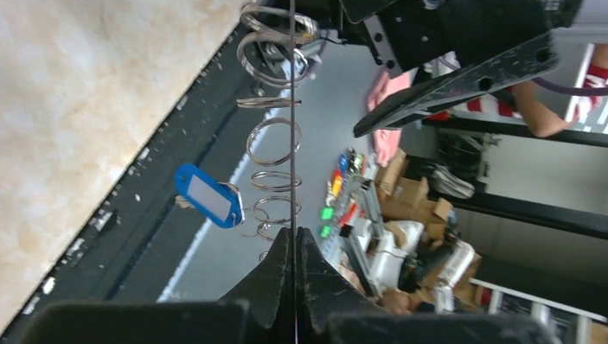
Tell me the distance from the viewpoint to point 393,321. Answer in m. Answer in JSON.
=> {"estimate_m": 0.037}
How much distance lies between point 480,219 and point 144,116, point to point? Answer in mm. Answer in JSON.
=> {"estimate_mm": 3662}
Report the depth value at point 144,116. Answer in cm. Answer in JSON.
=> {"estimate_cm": 32.3}
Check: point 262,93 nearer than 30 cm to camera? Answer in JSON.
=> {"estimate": false}
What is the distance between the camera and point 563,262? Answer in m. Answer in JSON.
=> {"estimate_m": 3.249}
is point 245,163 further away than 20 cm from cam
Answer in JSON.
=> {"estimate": true}
